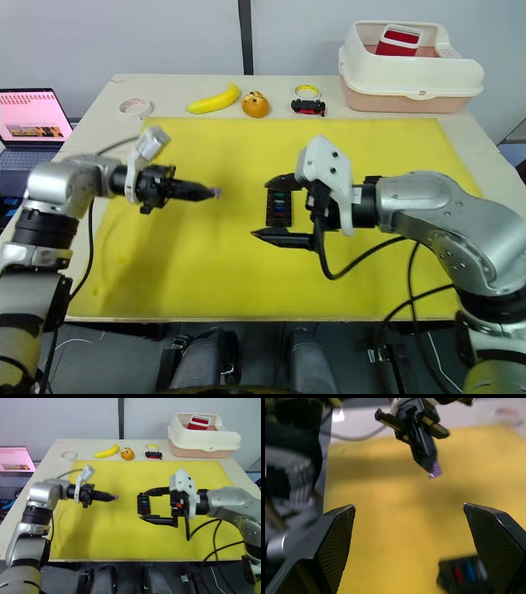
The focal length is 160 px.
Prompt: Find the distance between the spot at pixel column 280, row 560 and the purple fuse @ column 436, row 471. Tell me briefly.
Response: 376 millimeters

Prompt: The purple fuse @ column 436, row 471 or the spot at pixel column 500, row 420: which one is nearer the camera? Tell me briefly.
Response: Looks like the purple fuse @ column 436, row 471.

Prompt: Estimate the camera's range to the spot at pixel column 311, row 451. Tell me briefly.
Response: Roughly 548 millimeters.

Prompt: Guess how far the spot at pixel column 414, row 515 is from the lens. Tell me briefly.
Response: Around 270 millimeters.

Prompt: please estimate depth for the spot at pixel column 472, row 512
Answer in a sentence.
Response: I'd estimate 92 millimeters.

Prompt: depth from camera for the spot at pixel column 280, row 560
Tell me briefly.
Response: Around 341 millimeters.

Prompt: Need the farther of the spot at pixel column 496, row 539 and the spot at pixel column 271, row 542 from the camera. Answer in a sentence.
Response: The spot at pixel column 271, row 542 is deeper.

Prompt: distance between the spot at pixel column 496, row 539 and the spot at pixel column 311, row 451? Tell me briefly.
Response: Estimated: 609 millimeters.

